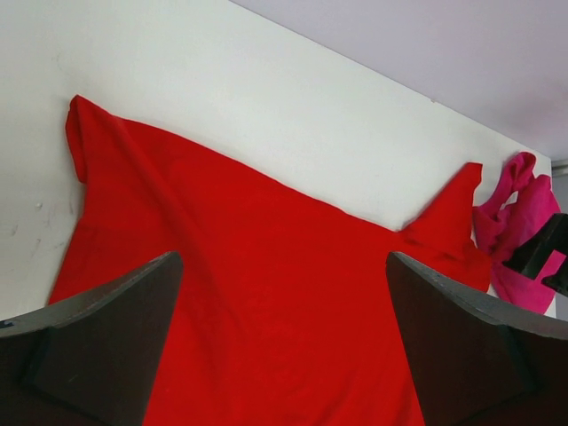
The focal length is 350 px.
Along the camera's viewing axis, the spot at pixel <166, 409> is 28 cm out.
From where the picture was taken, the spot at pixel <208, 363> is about 30 cm away.
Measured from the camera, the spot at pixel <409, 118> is 48 cm away.
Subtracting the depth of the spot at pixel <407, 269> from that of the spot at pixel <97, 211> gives 14 cm.
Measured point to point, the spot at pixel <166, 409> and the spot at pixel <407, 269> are 25 cm apart.
